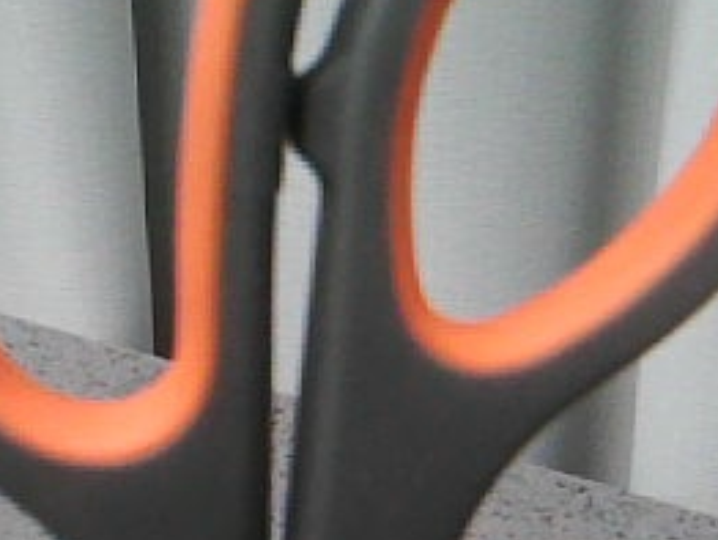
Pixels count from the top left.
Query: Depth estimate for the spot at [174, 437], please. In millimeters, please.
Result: 112 mm.
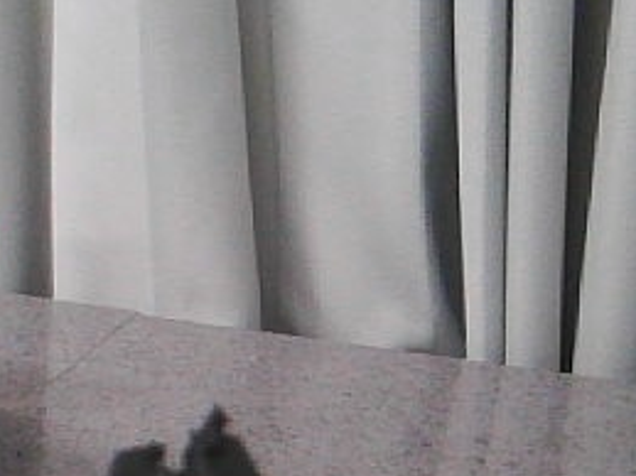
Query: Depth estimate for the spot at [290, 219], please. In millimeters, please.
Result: 719 mm.
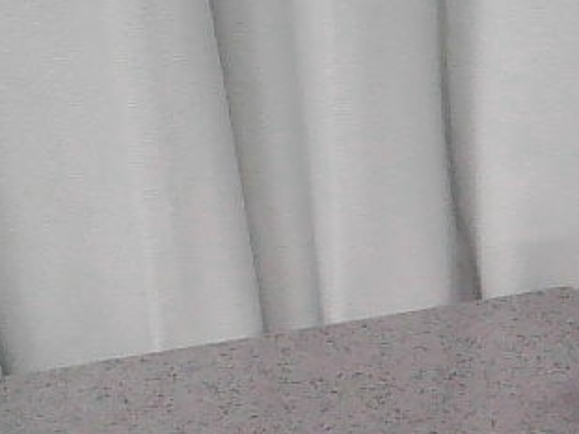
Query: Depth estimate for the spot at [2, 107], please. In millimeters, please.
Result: 554 mm.
